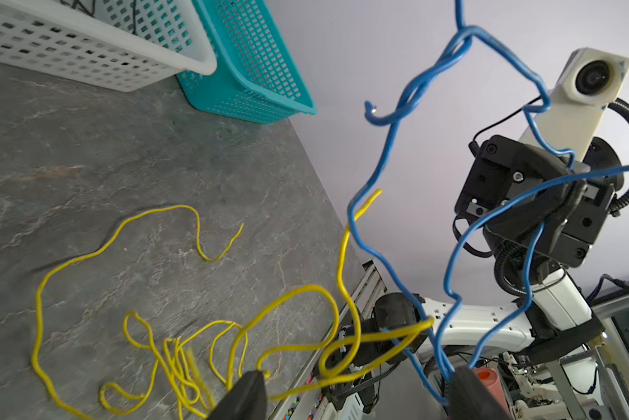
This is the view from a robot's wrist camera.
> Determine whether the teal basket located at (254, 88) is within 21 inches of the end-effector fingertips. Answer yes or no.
yes
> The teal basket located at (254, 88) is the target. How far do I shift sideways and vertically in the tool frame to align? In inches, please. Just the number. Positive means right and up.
[-5.0, 1.7]
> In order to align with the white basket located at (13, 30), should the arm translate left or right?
left
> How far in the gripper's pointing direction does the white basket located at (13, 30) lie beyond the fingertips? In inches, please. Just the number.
7.8
